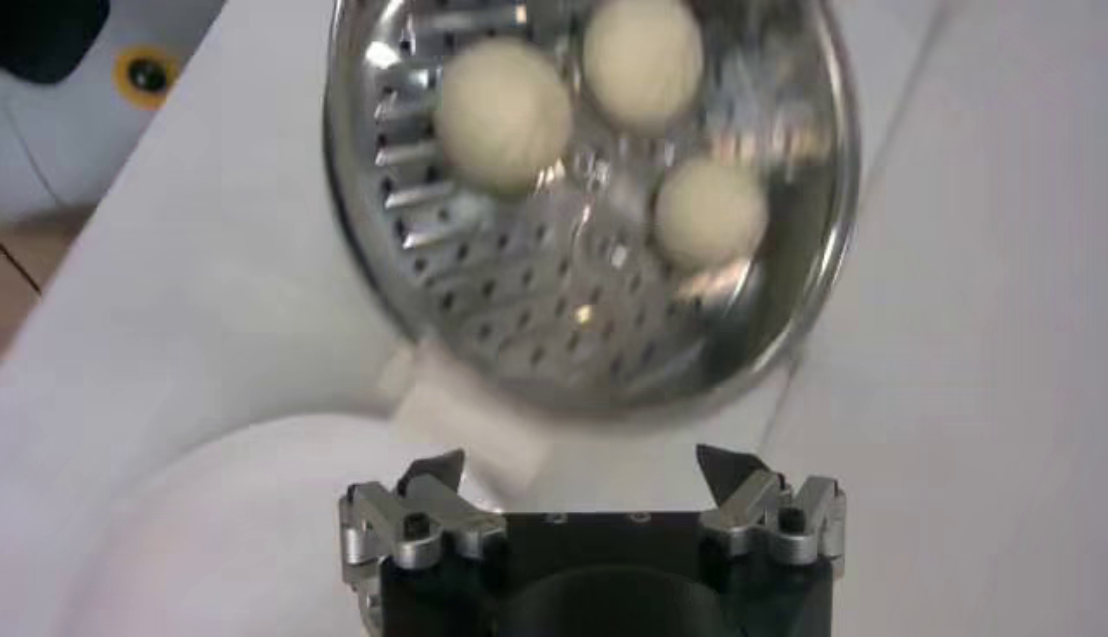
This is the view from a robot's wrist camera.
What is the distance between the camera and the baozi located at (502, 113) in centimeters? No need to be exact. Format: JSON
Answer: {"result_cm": 27}
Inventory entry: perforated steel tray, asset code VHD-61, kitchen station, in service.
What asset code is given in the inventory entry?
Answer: The asset code is VHD-61.
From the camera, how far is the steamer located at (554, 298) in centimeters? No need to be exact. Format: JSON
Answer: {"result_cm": 34}
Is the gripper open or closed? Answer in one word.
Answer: Open
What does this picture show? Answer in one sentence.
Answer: It shows a gripper facing a perforated metal tray that holds three round, pale, bun-like items on a white surface.
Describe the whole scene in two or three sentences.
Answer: A shiny metal tray with holes in it sits on a white surface and holds three round, pale items that look like buns. A black and silver gripper is at the bottom of the view, with a blurry white block and a round white shape nearby. A brown floor and a yellow ring with a dark centre can be seen at the left.
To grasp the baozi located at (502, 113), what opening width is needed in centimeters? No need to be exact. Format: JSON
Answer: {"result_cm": 7}
